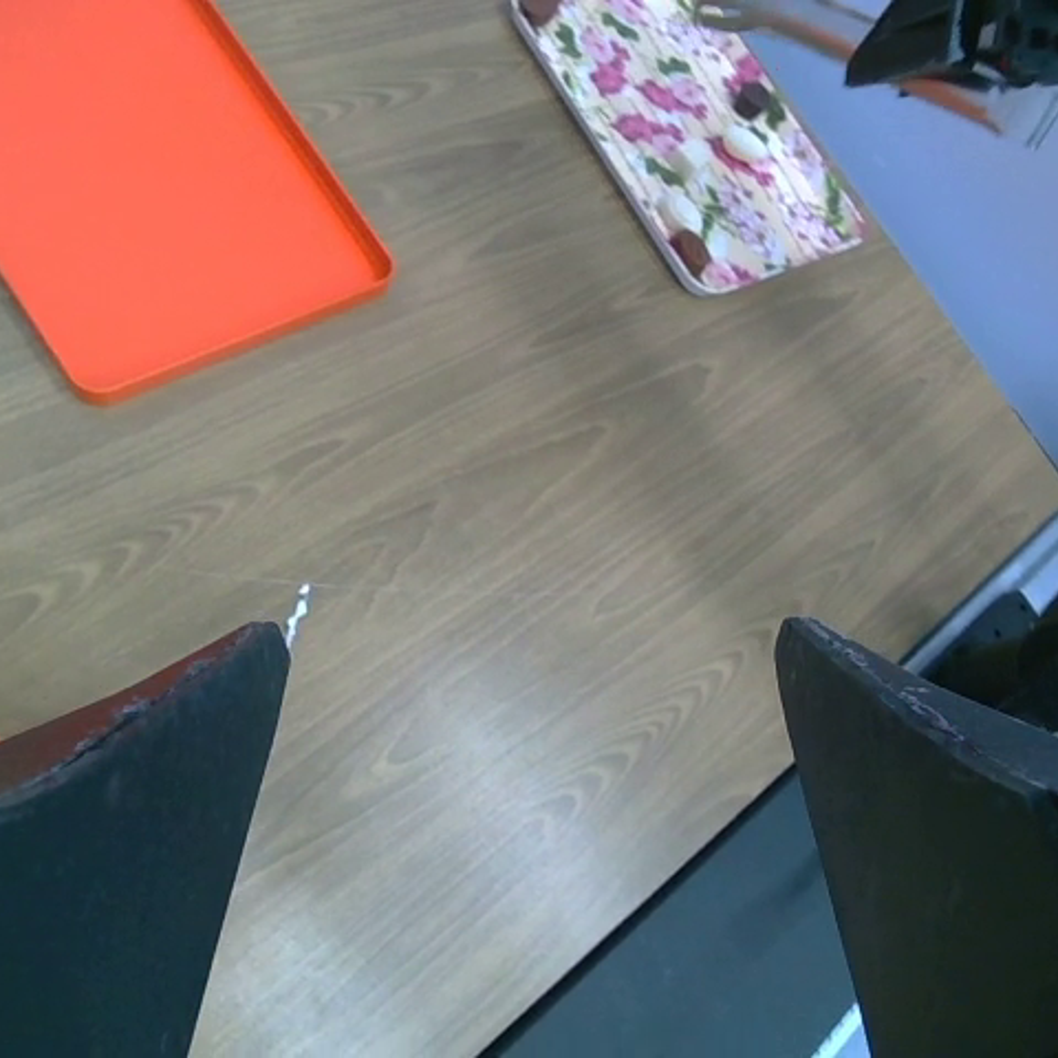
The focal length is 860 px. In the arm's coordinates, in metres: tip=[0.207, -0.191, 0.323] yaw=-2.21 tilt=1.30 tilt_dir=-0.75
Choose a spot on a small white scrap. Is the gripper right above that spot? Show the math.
Small white scrap: at (305, 594)
Where the gripper would land: (298, 804)
Gap right in the picture ≈ -0.008 m
Gap up in the picture ≈ 0.106 m
Picture right, in the arm's axes = (cos(yaw), sin(yaw)) = (cos(-2.21), sin(-2.21)) = (-0.597, -0.803)
Picture up, in the arm's axes = (-sin(yaw), cos(yaw)) = (0.803, -0.597)
Move = gap right × picture right + gap up × picture up = -0.008 × (-0.597, -0.803) + 0.106 × (0.803, -0.597) = (0.090, -0.057) m
Target = tip + move = (0.207, -0.191) + (0.090, -0.057) = (0.297, -0.248) m
Distance to move = √(0.090² + (-0.057)²) = 0.107 m
Lined up (within 0.02 m)? 0.107 ≥ 0.02, so no
